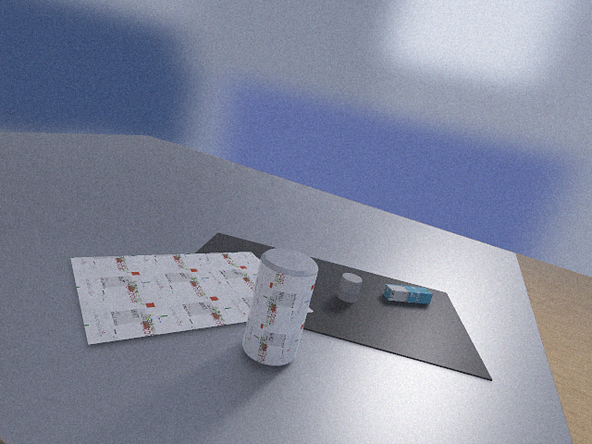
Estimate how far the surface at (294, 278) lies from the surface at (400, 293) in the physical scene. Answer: 0.327 m
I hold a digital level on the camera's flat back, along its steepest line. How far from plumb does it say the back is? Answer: 17 deg
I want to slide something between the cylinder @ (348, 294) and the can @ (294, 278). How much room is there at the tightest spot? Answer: 0.164 m
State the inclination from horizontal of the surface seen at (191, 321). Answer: 0 deg
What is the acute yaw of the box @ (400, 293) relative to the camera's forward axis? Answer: 73 deg
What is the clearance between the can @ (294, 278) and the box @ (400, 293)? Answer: 0.244 m
